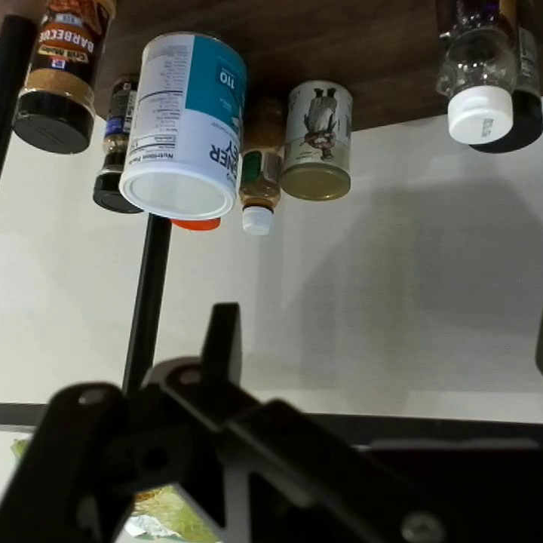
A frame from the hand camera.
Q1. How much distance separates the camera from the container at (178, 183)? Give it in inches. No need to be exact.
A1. 19 inches

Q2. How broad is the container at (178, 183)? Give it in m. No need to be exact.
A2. 0.09 metres

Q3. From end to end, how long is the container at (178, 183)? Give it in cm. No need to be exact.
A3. 17 centimetres

